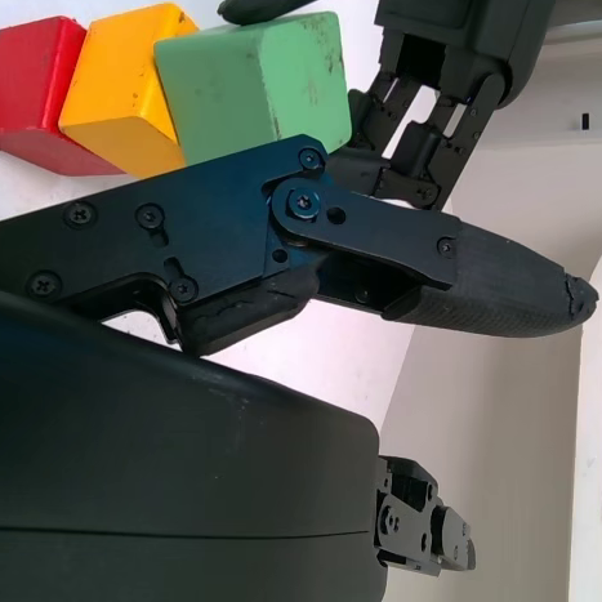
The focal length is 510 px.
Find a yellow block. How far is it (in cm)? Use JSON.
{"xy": [115, 111], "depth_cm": 19.0}
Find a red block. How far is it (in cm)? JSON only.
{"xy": [32, 59], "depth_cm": 20.6}
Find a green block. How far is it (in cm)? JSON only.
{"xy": [246, 87], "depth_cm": 17.8}
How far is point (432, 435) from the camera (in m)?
0.982
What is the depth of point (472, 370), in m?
1.052
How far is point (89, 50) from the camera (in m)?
0.205
